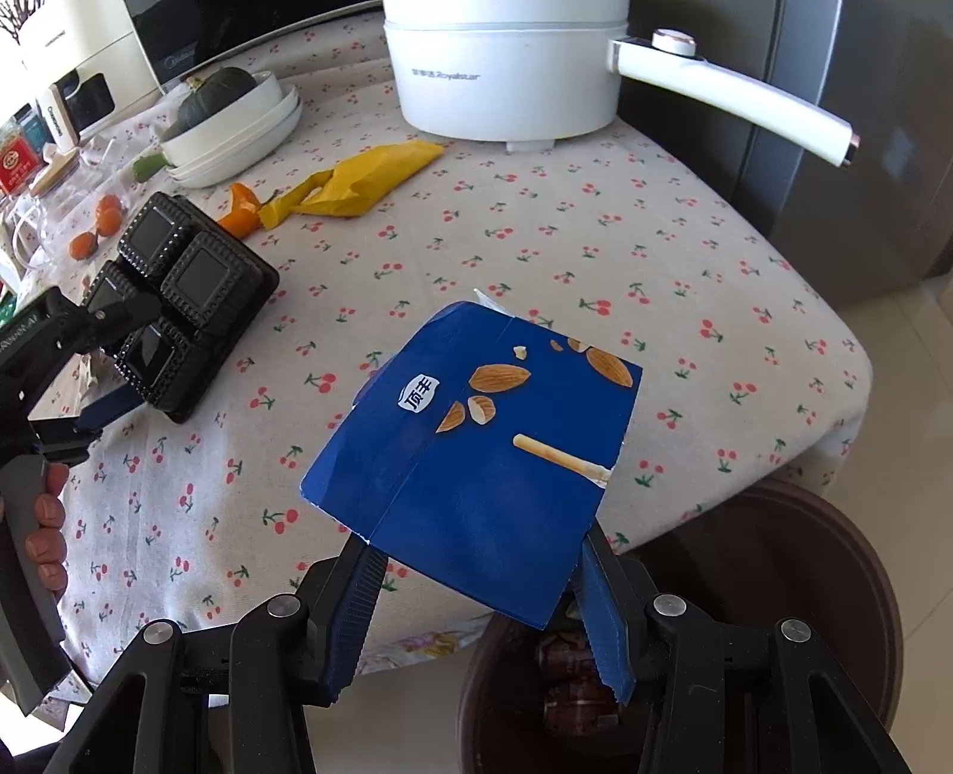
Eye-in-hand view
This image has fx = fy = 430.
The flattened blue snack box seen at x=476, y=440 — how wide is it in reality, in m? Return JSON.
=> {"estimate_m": 0.069}
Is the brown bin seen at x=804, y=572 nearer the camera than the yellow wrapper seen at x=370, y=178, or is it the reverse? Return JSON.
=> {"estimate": "brown bin"}
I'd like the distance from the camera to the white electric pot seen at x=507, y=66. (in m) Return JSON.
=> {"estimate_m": 0.255}
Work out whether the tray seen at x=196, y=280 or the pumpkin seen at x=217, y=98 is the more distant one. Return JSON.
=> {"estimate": "pumpkin"}
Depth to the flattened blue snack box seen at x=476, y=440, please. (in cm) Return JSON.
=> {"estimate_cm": 10.7}
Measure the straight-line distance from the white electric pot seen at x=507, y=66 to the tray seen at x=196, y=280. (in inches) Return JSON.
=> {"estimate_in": 10.6}
